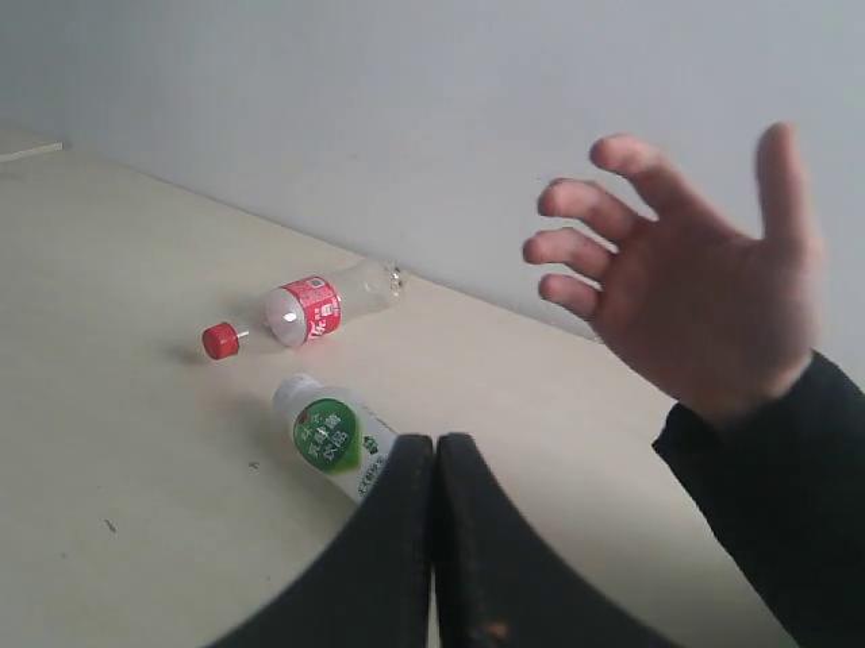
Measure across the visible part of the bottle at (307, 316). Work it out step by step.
Real size ≈ 5.7 cm
Edges: (292, 282), (316, 336)
Apparent size = sqrt((316 - 292)^2 + (336 - 282)^2) = 59 px
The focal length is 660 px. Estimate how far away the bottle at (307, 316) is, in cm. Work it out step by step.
Distance = focal length * real size / apparent size = 660 * 5.7 / 59 = 63.8 cm
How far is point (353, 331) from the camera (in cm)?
70.1
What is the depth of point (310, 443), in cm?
49.0
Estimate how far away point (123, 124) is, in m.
0.95
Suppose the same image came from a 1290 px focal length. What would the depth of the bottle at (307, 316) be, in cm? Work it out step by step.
Distance = focal length * real size / apparent size = 1290 * 5.7 / 59 = 124.6 cm
